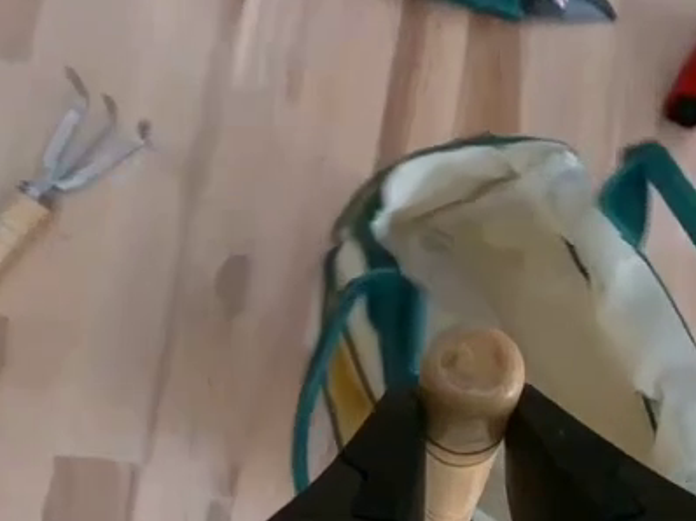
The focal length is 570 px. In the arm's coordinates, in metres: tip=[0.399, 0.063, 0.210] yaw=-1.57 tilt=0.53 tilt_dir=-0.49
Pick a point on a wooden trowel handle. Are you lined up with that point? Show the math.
Wooden trowel handle: pixel (462, 413)
Where the gripper would land: (331, 381)
Error right in the image ≈ -0.007 m (measured in the arm's xy plane; from this camera angle, the point appears right of the landing spot)
Error up in the image ≈ 0.000 m
Image right, in the arm's axes = (cos(yaw), sin(yaw)) = (cos(-1.57), sin(-1.57)) = (0.001, -1.000)
Image up, in the arm's axes = (-sin(yaw), cos(yaw)) = (1.000, 0.001)
Move = error right × image right + error up × image up = -0.007 × (0.001, -1.000) + 0.000 × (1.000, 0.001) = (0.000, 0.007) m
Target = tip + move = (0.399, 0.063) + (0.000, 0.007) = (0.399, 0.070) m
Distance to move = √(0.000² + 0.007²) = 0.007 m
Lined up (within 0.02 m)? 0.007 < 0.02, so yes
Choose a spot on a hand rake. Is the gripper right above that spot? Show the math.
Hand rake: pixel (7, 233)
Where the gripper would land: (331, 381)
Error right in the image ≈ -0.155 m
Error up in the image ≈ 0.070 m
Image right, in the arm's axes = (cos(yaw), sin(yaw)) = (cos(-1.57), sin(-1.57)) = (0.001, -1.000)
Image up, in the arm's axes = (-sin(yaw), cos(yaw)) = (1.000, 0.001)
Move = error right × image right + error up × image up = -0.155 × (0.001, -1.000) + 0.070 × (1.000, 0.001) = (0.070, 0.155) m
Target = tip + move = (0.399, 0.063) + (0.070, 0.155) = (0.469, 0.218) m
Distance to move = √(0.070² + 0.155²) = 0.170 m
Lined up (within 0.02 m)? 0.170 ≥ 0.02, so no
